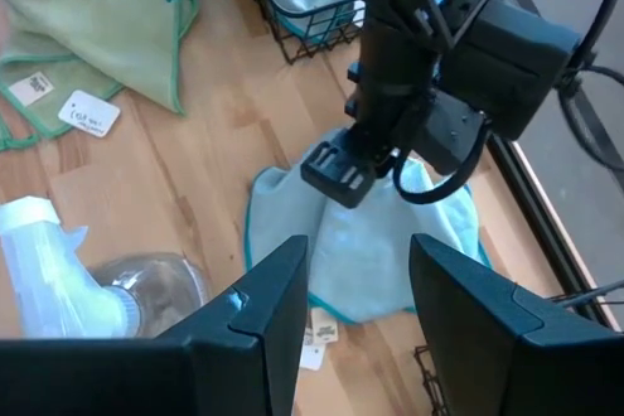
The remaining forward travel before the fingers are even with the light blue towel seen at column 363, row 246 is 26.5 cm.
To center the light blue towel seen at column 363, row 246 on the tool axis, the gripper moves 2.0 cm right and 14.3 cm down.
